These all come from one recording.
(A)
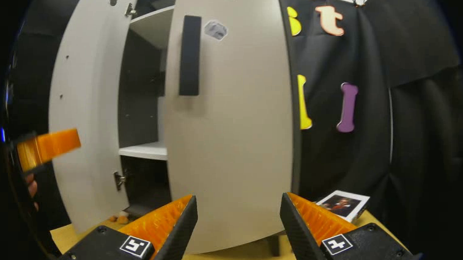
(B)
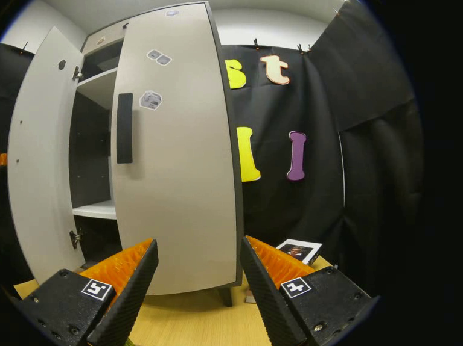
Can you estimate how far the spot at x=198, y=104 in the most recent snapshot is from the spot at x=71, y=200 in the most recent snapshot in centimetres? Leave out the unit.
55.1

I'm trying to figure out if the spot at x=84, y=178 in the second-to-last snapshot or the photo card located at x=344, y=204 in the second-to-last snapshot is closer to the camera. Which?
spot at x=84, y=178 in the second-to-last snapshot

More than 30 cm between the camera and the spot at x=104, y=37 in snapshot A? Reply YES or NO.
YES

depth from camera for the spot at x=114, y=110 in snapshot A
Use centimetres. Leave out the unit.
51.2

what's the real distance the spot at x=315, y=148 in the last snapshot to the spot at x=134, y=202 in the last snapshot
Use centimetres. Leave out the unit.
93.9

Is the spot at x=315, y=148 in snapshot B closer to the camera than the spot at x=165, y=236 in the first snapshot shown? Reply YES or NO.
NO

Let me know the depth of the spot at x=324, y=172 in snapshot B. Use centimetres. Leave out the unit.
93.2

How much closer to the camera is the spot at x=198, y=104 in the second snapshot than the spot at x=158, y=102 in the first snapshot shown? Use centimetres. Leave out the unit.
50.7

